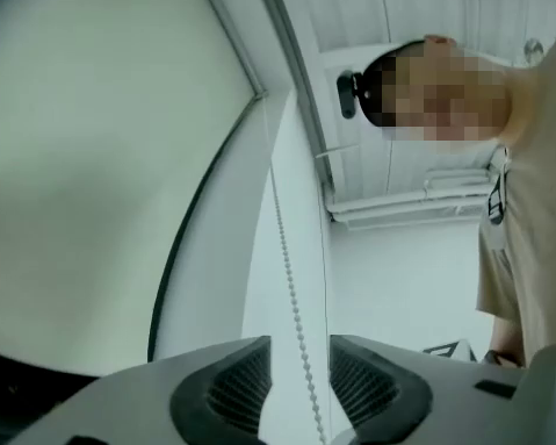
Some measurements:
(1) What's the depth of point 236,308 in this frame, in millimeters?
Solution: It's about 254 mm away.
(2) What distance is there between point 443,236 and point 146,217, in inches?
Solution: I'd say 95.6 in.
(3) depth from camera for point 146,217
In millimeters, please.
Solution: Maybe 357 mm.
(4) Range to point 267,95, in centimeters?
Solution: Estimated at 97.1 cm.
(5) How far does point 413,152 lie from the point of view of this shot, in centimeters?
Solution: I'd say 142.0 cm.
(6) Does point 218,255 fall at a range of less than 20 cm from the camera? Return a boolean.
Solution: false
